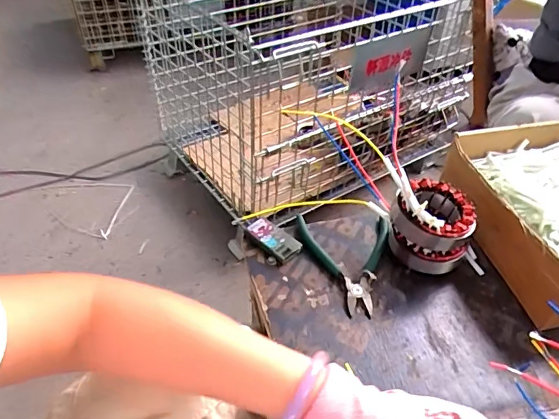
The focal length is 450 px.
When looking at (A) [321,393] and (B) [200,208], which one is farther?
(B) [200,208]

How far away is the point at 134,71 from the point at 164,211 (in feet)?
3.34

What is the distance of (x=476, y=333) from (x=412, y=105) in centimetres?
92.5

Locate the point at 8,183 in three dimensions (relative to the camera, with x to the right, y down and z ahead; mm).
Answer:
(-913, -89, 1527)

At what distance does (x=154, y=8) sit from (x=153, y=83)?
222mm

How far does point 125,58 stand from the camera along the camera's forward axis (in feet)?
6.90

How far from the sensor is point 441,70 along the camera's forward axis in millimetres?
1251

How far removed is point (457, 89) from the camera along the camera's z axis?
4.294ft

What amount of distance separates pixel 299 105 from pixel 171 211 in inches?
22.95

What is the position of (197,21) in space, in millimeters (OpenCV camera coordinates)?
(-238, -548, 1320)

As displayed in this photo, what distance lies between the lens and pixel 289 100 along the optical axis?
3.239 ft

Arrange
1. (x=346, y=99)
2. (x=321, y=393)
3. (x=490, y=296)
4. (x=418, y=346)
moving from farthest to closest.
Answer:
(x=346, y=99) > (x=490, y=296) > (x=418, y=346) > (x=321, y=393)

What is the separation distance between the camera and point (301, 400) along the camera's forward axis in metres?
0.30

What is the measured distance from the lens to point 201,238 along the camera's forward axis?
1.33m

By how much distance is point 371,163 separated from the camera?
131.7 centimetres

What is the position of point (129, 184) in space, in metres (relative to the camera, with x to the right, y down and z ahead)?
(-0.497, -0.083, 1.506)

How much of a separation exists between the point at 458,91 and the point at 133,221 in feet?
3.43

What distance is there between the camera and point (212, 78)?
1490 millimetres

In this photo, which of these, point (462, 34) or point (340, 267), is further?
point (462, 34)

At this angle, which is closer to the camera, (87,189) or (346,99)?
(346,99)

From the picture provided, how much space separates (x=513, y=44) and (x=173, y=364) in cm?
107.5

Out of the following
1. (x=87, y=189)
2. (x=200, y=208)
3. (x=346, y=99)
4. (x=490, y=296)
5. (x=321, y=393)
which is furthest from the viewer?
(x=87, y=189)

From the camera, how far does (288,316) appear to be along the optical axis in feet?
1.57
